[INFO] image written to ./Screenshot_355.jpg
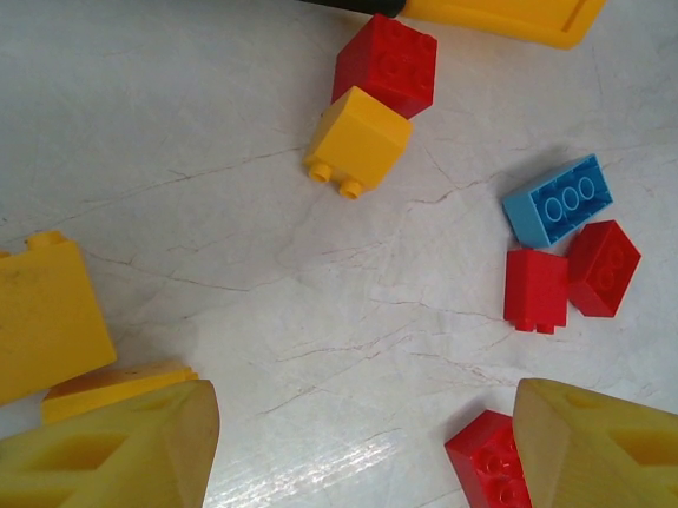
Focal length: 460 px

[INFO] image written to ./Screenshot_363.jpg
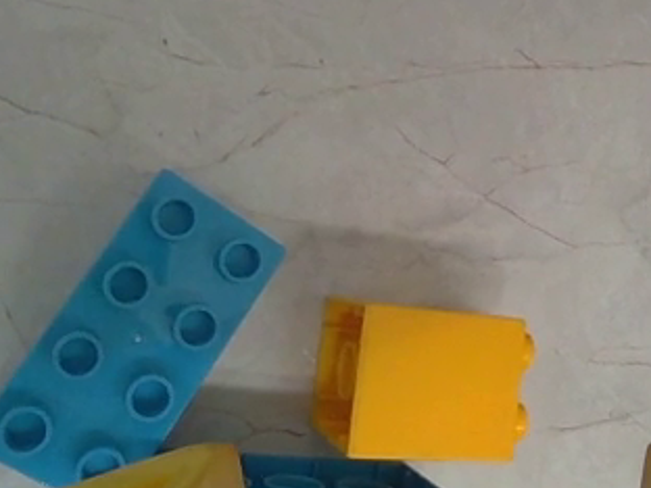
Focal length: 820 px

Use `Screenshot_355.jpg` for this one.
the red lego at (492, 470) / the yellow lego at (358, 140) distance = 16 centimeters
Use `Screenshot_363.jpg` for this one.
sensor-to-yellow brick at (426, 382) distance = 17 centimeters
